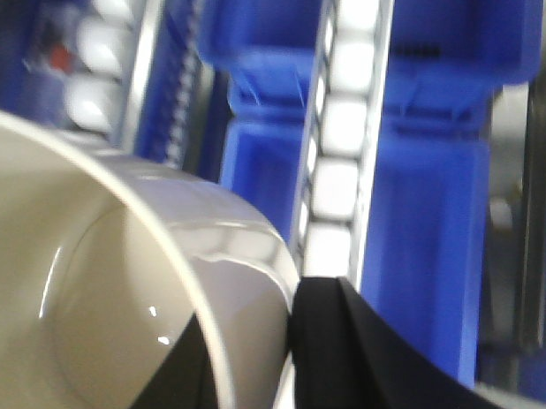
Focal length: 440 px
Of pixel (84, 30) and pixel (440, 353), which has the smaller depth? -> Pixel (84, 30) is the nearer one.
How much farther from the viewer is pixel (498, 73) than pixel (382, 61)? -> 0.223 m.
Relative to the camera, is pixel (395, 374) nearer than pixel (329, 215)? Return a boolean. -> true
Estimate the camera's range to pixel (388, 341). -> About 0.087 m.
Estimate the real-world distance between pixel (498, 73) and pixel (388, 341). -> roughly 0.465 m
